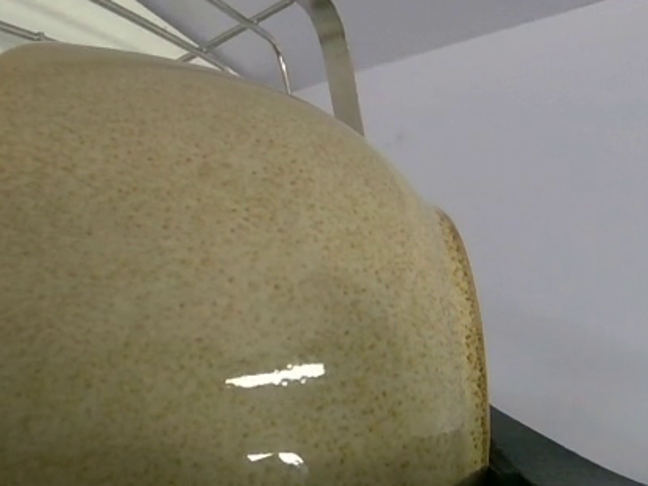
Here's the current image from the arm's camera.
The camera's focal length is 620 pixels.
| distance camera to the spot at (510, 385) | 18 in. |
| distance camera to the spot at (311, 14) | 12 in. |
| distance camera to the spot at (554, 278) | 18 in. |
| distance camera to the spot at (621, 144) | 18 in. |
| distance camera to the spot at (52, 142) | 3 in. |
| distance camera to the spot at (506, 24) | 19 in. |
